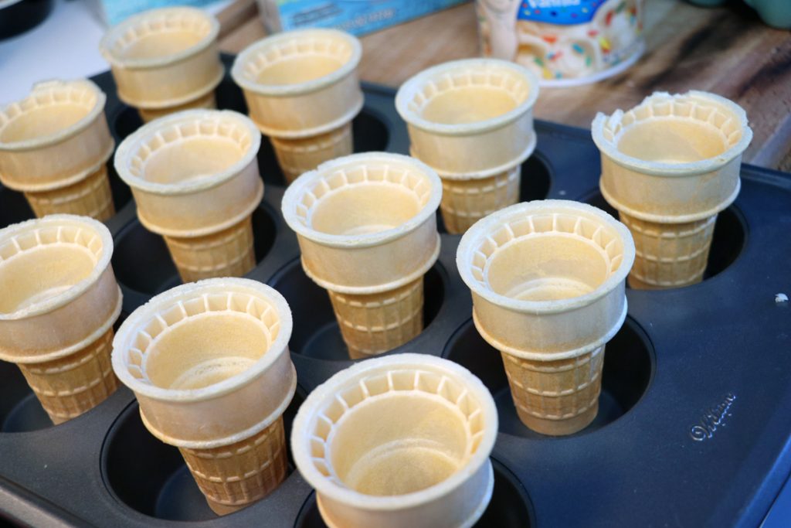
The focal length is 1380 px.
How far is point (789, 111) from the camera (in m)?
0.52
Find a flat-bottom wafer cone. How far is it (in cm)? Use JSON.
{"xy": [239, 468], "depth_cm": 41.2}
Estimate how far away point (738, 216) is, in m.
0.47
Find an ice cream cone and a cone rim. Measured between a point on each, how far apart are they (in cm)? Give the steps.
Ice cream cone: pixel (548, 303), depth ≈ 38.3 cm
Cone rim: pixel (188, 293), depth ≈ 41.7 cm
Difference in the image plane ≈ 10.5 cm
Depth difference = 41.7 - 38.3 = 3.4 cm
Total distance = sqrt(difference in the image plane^2 + depth difference^2) = sqrt(10.5^2 + 3.4^2) = 11.0 cm
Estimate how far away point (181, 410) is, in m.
0.38
